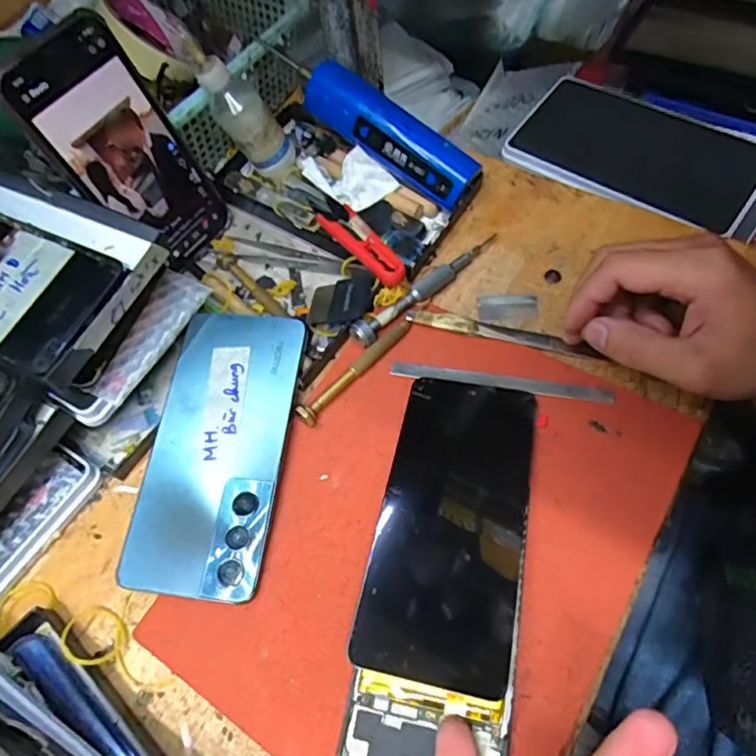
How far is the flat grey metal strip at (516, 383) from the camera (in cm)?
34.0
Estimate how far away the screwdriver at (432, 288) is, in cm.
37.1
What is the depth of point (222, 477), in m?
0.321
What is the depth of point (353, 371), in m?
0.343
